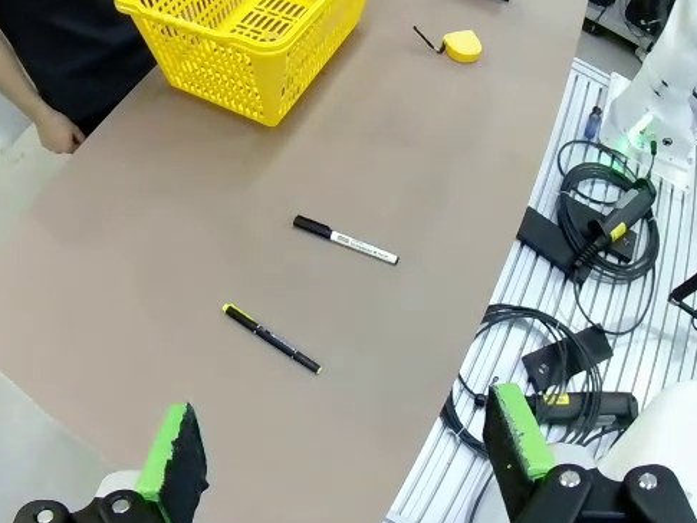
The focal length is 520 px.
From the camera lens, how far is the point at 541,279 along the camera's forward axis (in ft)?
2.657

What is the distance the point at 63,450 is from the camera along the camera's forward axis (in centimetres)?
128.3

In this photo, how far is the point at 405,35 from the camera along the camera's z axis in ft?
2.653

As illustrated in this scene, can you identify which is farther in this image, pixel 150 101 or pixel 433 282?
pixel 150 101

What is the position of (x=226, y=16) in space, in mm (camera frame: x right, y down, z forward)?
(-195, -402, 773)

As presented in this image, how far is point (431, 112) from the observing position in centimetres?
74.0

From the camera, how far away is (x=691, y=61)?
2.307ft

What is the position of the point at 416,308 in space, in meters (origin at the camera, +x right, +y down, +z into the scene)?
(0.080, 0.055, 0.614)

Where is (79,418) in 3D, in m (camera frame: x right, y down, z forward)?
(-0.305, 0.184, 0.524)

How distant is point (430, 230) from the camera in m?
0.658

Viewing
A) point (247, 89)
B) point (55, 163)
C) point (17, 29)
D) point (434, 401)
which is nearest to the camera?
point (434, 401)

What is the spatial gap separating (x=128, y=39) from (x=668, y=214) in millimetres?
1053

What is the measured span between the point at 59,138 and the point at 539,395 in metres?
0.905

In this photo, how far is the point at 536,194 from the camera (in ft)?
2.863

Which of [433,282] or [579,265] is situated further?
[579,265]

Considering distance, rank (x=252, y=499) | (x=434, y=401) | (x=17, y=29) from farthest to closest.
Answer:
(x=17, y=29)
(x=434, y=401)
(x=252, y=499)

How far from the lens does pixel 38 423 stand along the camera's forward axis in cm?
130.5

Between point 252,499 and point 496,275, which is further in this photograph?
point 496,275

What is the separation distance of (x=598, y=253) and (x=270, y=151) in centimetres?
55.5

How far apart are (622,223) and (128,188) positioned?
0.778 meters

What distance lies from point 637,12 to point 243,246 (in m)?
2.254

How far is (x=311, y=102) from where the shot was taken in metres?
0.731

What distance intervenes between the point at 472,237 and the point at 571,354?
10.24 inches
